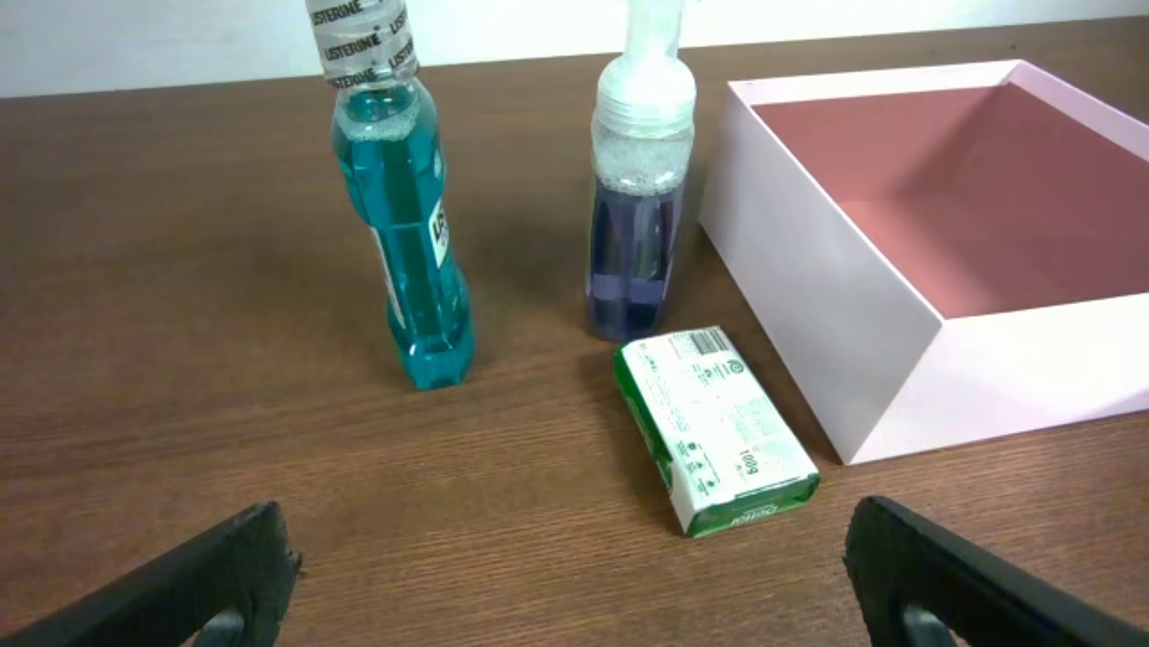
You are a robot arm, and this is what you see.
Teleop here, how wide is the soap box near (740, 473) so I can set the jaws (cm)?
5.6 centimetres
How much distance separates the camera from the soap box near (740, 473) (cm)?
22.6 centimetres
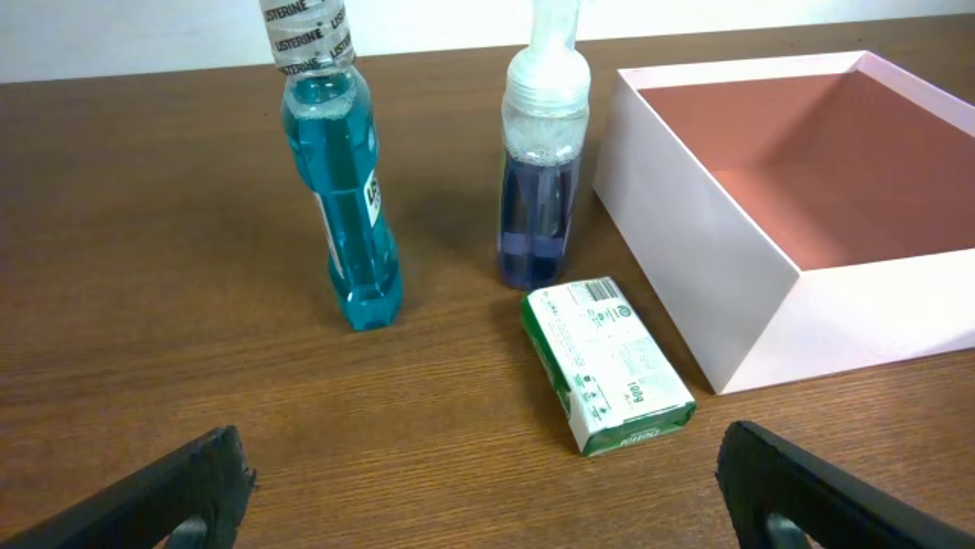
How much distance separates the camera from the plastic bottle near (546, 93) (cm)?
23.3 centimetres
